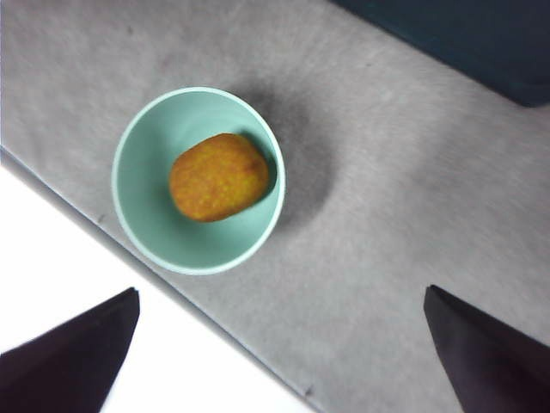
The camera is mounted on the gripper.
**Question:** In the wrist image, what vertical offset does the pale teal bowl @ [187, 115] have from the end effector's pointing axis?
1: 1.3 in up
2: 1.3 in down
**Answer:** 1

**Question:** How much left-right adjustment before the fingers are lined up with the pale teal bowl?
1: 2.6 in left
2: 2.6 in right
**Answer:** 1

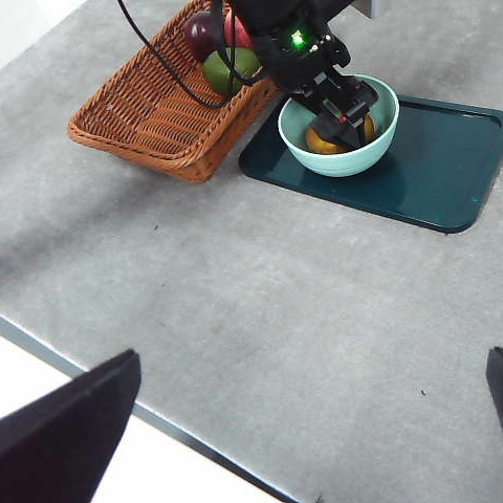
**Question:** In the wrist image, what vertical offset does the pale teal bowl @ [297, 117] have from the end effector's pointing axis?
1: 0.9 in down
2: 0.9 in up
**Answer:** 2

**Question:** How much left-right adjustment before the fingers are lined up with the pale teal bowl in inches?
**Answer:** 0.7 in left

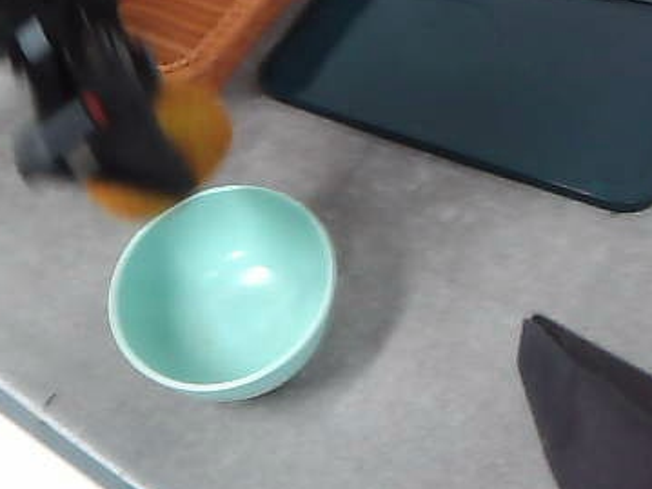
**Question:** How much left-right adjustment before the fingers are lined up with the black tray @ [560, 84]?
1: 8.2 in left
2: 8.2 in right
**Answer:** 2

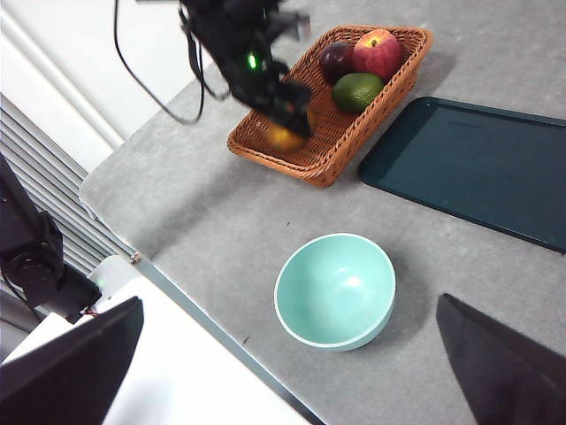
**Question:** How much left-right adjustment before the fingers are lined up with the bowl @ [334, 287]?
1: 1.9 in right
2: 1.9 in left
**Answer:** 1

